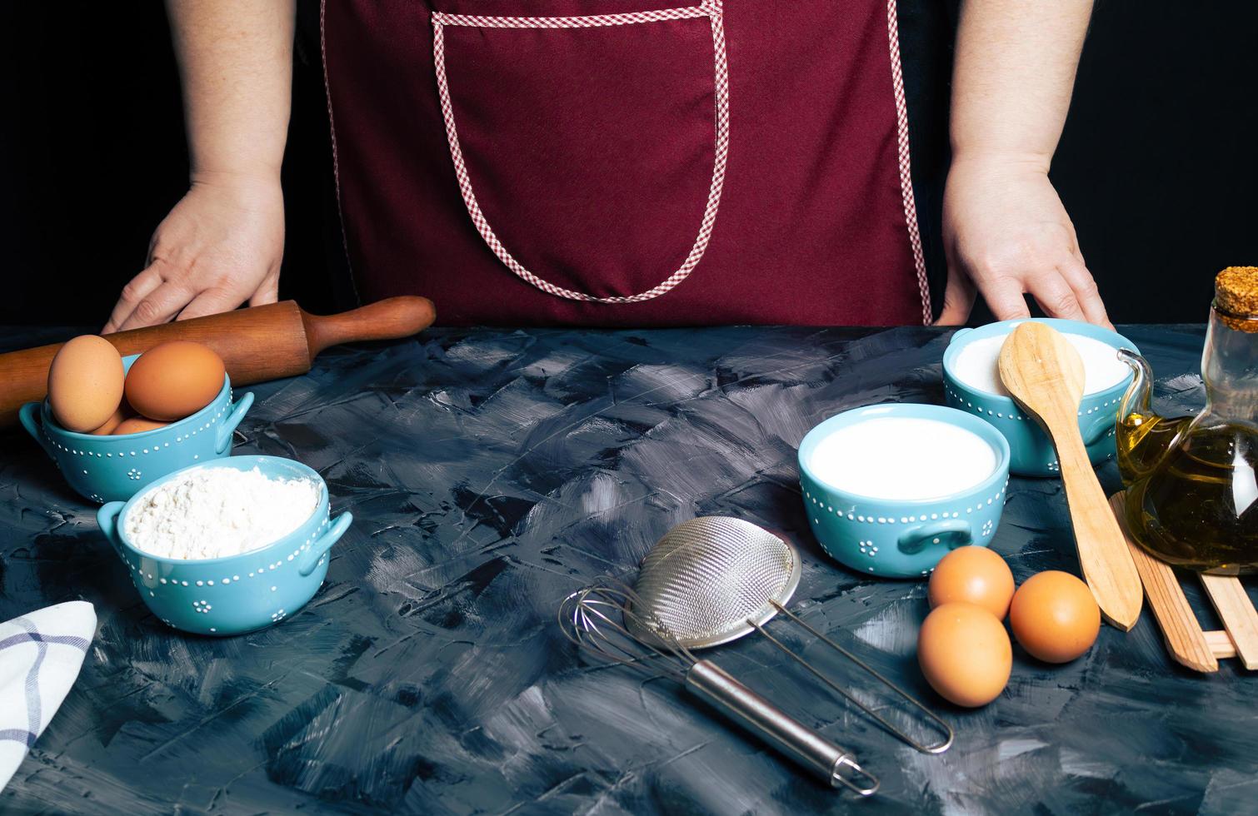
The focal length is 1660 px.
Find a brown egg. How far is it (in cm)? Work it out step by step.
Location: (965, 654)
Edges: (940, 606), (989, 702)
Size in pixels = √((989 − 940)² + (702 − 606)²) = 108 px
True size ≈ 5.2 cm
Distance = focal length × true size / size in pixels = 1660 × 5.2 / 108 = 79.9 cm
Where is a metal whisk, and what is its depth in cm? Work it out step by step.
Location: (700, 677)
Edges: (569, 596), (876, 790)
Size in pixels = √((876 − 569)² + (790 − 596)²) = 363 px
True size ≈ 18.6 cm
Distance = focal length × true size / size in pixels = 1660 × 18.6 / 363 = 85.1 cm
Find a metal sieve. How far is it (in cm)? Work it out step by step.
Location: (737, 601)
Edges: (651, 551), (951, 729)
Size in pixels = √((951 − 651)² + (729 − 551)²) = 349 px
True size ≈ 18.7 cm
Distance = focal length × true size / size in pixels = 1660 × 18.7 / 349 = 88.9 cm
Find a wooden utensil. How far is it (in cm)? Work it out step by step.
Location: (1057, 414)
Edges: (1024, 323), (1130, 628)
Size in pixels = √((1130 − 1024)² + (628 − 323)²) = 323 px
True size ≈ 18.4 cm
Distance = focal length × true size / size in pixels = 1660 × 18.4 / 323 = 94.6 cm
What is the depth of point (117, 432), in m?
1.032
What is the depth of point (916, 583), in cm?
90.6
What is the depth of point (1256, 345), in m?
0.853
